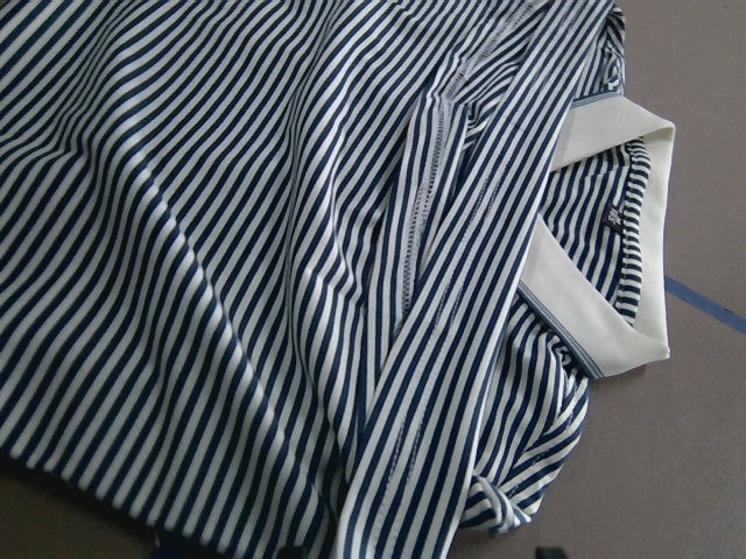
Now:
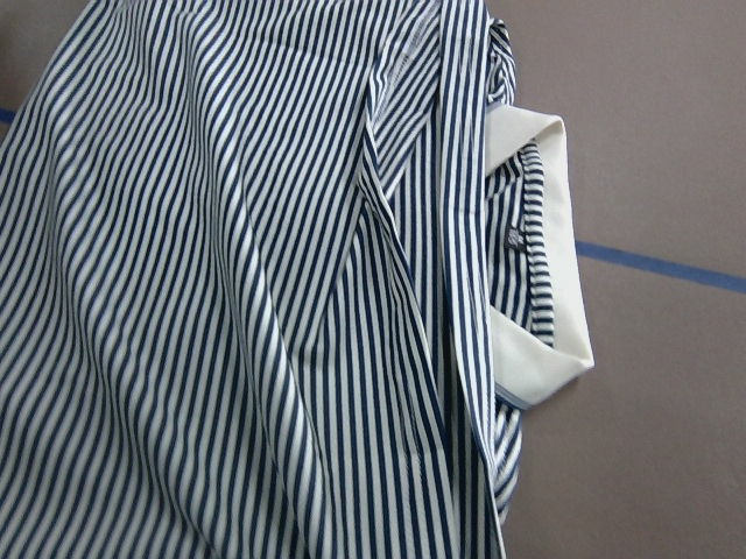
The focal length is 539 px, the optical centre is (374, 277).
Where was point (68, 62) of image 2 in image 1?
out of view
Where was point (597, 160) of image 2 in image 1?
[687, 175]
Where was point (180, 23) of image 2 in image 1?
out of view
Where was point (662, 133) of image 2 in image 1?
out of view
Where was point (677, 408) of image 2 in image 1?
out of view
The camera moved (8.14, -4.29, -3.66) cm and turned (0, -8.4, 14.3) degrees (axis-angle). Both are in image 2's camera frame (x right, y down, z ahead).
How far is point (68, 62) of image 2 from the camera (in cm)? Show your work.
Match in image 1: out of view, so can't triangulate
Depth ≈ 35.7 cm
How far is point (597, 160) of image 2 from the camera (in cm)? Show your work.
Match in image 1: (687, 175)
Lens distortion: small
Without the rotation = (687, 175) rotated by (0, 8.4, -14.3) degrees = (762, 73)
Parallax in x = 762 - 597 = 165 px
Pixels from centre = 762 - 374 = 388 px
Depth = (focal length × move right - pixels from centre × move ahead) / parallax = (539 × 8.14 - 388 × (-3.66)) / 165 = (4387.46 - (-1420.08)) / 165 = 5807.54 / 165 = 35.2 cm
